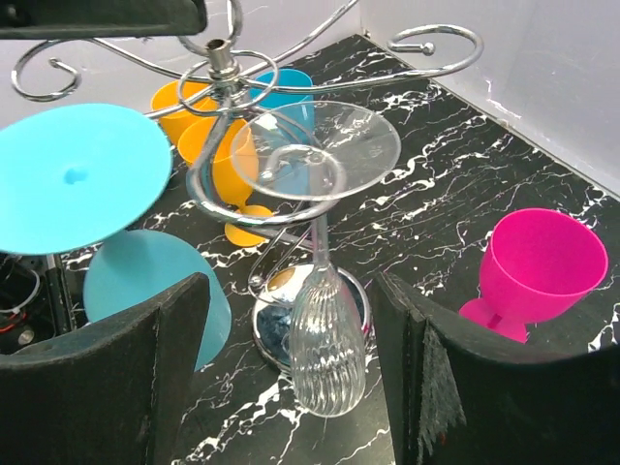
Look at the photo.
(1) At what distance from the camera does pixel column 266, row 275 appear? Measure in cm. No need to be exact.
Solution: 50 cm
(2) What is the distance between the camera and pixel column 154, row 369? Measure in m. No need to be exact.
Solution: 0.09 m
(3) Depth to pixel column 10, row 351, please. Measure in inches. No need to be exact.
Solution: 19 in
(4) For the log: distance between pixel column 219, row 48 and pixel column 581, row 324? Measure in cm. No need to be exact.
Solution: 46 cm
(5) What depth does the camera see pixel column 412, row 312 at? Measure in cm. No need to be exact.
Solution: 10 cm
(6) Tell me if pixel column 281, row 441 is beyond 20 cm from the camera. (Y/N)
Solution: Y
